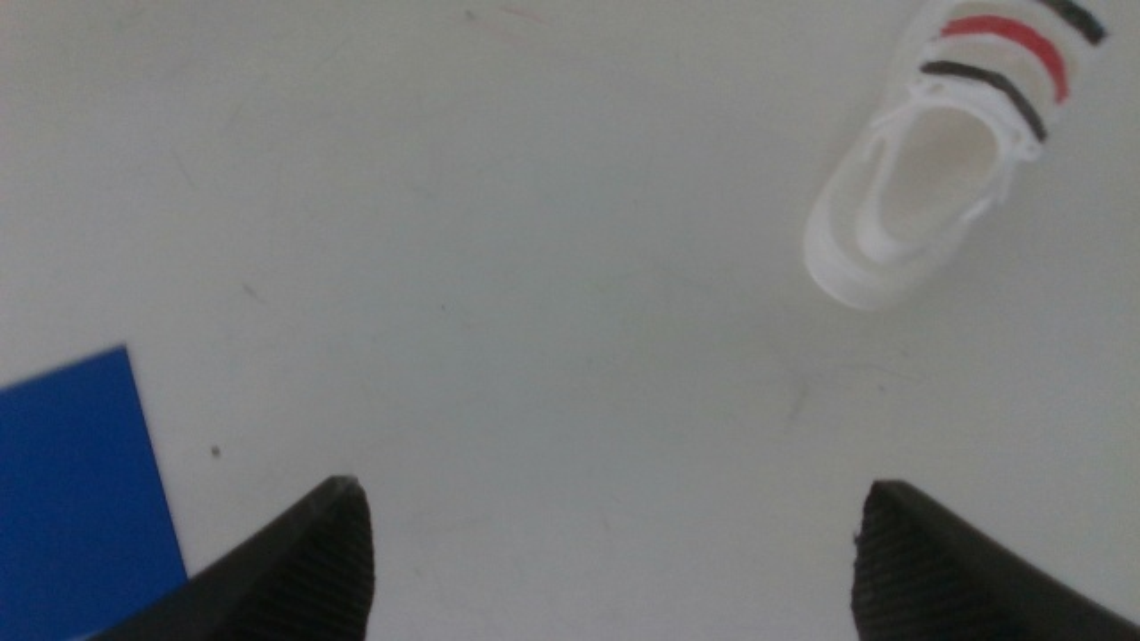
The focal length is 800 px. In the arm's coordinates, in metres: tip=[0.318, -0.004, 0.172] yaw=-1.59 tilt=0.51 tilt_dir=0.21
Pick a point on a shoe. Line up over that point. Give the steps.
Shoe: pixel (941, 146)
Spot straight below the gripper: (646, 484)
Error right in the image ≈ 0.085 m
Error up in the image ≈ 0.097 m
Image right, in the arm's axes = (cos(yaw), sin(yaw)) = (cos(-1.59), sin(-1.59)) = (-0.019, -1.000)
Image up, in the arm's axes = (-sin(yaw), cos(yaw)) = (1.000, -0.019)
Move = error right × image right + error up × image up = 0.085 × (-0.019, -1.000) + 0.097 × (1.000, -0.019) = (0.095, -0.087) m
New position = tip + move = (0.318, -0.004) + (0.095, -0.087) = (0.413, -0.091) m
Length of the move = √(0.095² + (-0.087)²) = 0.129 m
Lined up to begin with (within 0.02 m)? 0.129 ≥ 0.02, so no
